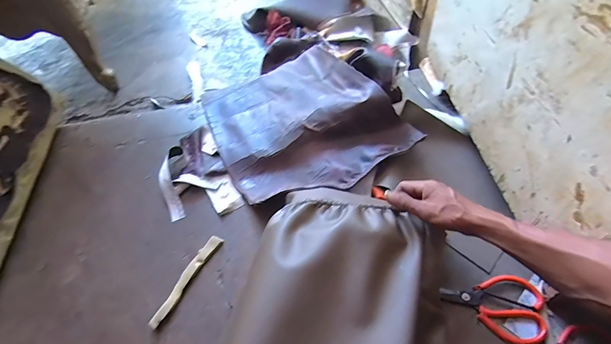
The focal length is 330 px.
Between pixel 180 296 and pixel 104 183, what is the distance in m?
0.33

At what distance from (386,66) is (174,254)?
0.55 m

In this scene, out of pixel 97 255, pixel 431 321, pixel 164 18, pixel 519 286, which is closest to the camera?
pixel 431 321

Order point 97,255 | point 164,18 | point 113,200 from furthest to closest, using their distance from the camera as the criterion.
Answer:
point 164,18
point 113,200
point 97,255

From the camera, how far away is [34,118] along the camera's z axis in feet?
2.50

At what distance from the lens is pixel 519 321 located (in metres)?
0.52

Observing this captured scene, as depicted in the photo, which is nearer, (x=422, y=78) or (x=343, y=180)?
(x=343, y=180)

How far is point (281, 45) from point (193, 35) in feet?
1.40

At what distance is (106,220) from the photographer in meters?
0.69

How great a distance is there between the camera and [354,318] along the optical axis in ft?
1.52

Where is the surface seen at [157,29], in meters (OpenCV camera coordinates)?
(-0.601, -0.581, 1.359)

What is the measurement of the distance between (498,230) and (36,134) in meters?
0.94

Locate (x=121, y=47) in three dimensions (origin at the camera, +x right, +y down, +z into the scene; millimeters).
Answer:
(-710, -480, 1290)

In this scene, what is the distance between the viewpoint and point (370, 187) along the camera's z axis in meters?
0.65

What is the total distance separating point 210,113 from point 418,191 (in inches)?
21.37

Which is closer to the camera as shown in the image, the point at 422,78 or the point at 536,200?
the point at 536,200

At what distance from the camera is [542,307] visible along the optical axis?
523mm

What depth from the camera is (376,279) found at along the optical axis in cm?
47.4

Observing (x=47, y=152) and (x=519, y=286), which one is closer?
(x=519, y=286)

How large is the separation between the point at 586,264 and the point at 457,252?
9.35 inches

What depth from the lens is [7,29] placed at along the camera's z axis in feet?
2.88

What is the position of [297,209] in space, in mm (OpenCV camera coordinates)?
(-12, 61, 548)

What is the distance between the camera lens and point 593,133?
0.38 metres
